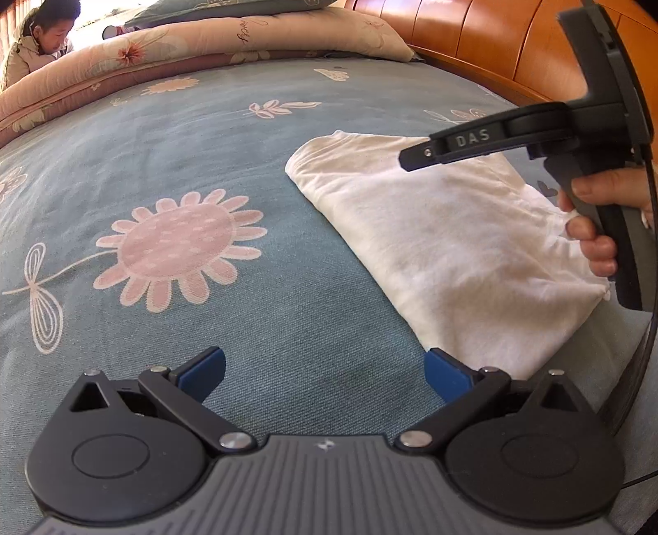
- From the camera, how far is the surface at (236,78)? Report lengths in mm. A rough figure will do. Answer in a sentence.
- I'd estimate 568 mm.
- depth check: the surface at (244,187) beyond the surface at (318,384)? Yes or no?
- yes
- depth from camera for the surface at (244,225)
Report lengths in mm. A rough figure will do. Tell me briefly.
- Close to 234 mm.
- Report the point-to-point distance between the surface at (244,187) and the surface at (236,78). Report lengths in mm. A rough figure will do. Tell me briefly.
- Estimated: 491 mm.
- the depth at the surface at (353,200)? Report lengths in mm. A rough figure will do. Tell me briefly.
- 224 mm.
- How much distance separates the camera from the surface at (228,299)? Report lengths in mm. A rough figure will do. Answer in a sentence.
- Its depth is about 186 mm.
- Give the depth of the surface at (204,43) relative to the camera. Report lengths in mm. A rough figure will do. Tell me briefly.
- Estimated at 611 mm.
